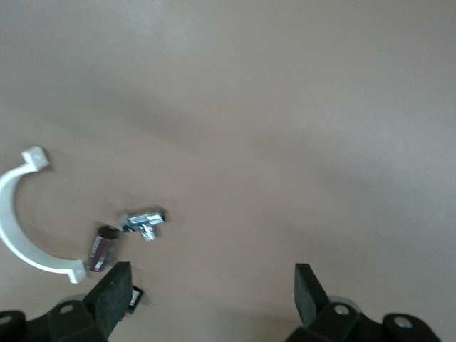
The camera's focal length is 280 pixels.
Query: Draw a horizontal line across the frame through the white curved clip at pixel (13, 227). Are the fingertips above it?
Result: No.
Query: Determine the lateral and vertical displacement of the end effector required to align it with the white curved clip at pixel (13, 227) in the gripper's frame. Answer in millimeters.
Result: Left 305 mm and down 36 mm.
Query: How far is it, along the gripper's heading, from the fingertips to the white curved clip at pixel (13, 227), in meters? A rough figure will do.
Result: 0.23 m.
